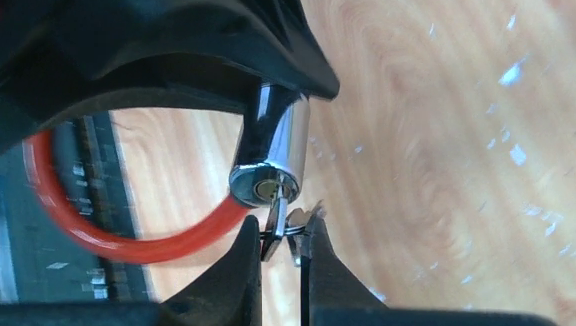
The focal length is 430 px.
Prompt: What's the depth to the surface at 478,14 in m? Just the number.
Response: 0.225

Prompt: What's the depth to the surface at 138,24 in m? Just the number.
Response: 0.078

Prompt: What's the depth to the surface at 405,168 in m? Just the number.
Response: 0.221

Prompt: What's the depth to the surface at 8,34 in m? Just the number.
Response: 0.081

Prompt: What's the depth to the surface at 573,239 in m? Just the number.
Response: 0.192

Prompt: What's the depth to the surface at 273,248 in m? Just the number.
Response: 0.111

